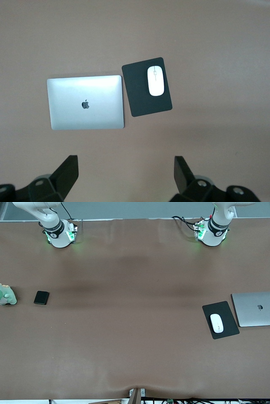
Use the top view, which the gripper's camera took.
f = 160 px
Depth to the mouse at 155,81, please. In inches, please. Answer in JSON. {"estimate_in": 24.0}
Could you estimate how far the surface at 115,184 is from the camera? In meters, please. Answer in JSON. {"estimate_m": 0.694}
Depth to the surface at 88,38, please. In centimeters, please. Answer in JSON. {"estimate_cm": 63.8}
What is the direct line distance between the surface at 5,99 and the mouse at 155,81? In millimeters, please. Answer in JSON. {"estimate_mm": 633}
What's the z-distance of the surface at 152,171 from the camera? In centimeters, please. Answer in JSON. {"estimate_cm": 67.8}
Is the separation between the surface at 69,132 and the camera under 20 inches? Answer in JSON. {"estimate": false}
